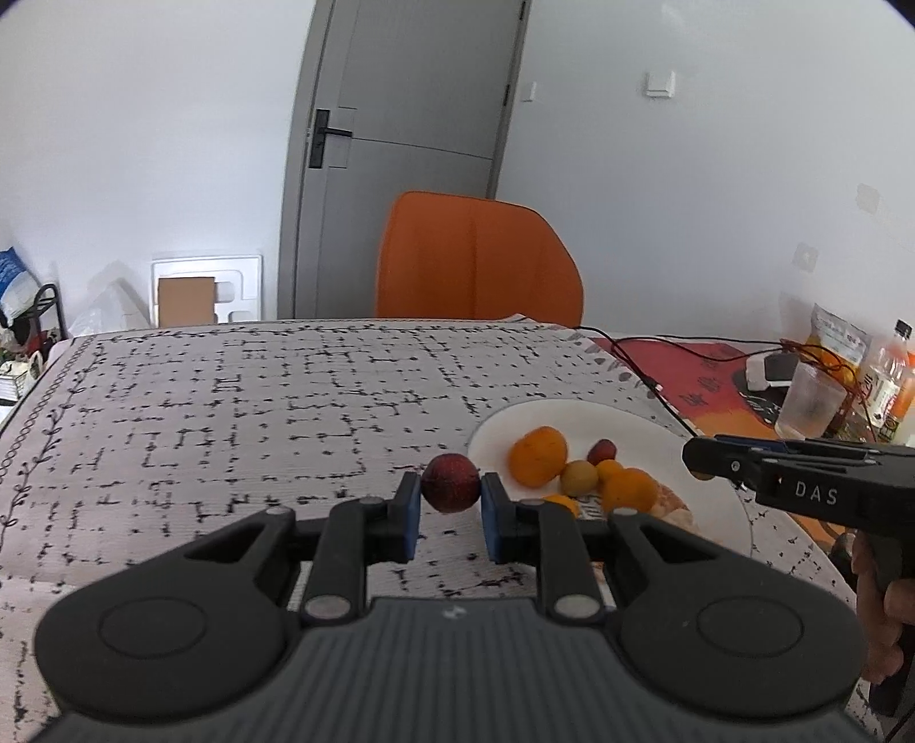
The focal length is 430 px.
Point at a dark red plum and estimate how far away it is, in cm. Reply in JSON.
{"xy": [452, 482], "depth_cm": 13.6}
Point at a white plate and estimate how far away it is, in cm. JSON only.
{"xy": [720, 498], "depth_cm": 26.1}
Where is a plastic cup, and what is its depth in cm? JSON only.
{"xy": [810, 400], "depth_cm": 40.9}
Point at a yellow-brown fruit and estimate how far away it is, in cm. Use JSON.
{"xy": [579, 478], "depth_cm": 27.5}
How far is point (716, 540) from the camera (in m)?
0.234
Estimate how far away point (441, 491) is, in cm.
13.6
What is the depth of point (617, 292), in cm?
116.4
